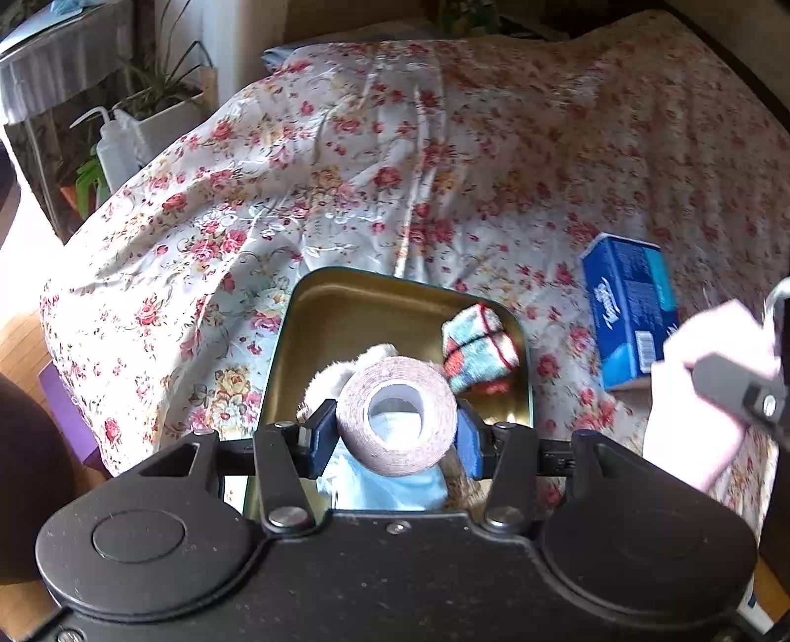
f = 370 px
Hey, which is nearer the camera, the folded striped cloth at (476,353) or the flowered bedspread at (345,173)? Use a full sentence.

Of the folded striped cloth at (476,353) and the flowered bedspread at (345,173), the shallower in depth is the folded striped cloth.

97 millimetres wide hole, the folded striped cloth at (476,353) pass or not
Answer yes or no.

yes

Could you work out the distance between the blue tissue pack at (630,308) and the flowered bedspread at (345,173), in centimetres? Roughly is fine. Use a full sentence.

In the real scene, the blue tissue pack at (630,308) and the flowered bedspread at (345,173) are separated by 31 centimetres, point to point.

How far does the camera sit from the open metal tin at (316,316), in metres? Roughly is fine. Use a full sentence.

The camera sees the open metal tin at (316,316) at a depth of 0.30 metres.

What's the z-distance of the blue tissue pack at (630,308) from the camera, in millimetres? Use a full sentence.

The range from the camera to the blue tissue pack at (630,308) is 306 millimetres.

